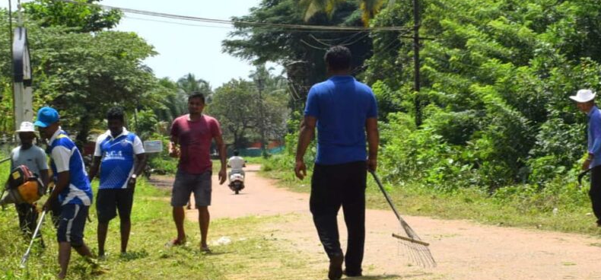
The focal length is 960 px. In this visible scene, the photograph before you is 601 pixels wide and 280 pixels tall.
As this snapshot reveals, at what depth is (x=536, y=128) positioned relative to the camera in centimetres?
2041

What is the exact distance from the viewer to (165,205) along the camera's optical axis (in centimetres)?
2180

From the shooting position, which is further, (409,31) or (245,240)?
(409,31)

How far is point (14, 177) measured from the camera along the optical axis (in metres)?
7.98

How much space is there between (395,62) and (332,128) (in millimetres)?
34434

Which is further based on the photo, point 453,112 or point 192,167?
point 453,112

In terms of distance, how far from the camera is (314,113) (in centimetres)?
780

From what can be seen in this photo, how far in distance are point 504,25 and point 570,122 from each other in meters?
4.95

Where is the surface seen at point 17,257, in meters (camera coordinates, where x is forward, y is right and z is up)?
(9.58, -2.84, -1.18)

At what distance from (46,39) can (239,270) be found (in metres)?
30.8

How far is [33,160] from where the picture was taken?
416 inches

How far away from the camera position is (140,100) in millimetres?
38348

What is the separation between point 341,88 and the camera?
7.84 meters

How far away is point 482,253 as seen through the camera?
362 inches

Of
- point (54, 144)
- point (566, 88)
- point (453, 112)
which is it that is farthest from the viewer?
point (453, 112)

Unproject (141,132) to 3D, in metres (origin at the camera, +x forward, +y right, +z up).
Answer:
(61.48, -10.26, 0.46)

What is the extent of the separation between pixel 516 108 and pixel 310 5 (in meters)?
21.0

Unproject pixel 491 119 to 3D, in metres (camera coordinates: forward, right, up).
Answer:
(22.08, 4.38, 0.46)

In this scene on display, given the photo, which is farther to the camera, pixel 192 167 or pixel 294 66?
pixel 294 66

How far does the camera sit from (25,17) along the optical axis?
4211 centimetres

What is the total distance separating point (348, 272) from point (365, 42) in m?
46.5

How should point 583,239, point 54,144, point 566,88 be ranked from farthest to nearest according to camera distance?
point 566,88 → point 583,239 → point 54,144

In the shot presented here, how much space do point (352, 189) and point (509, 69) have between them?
1469cm
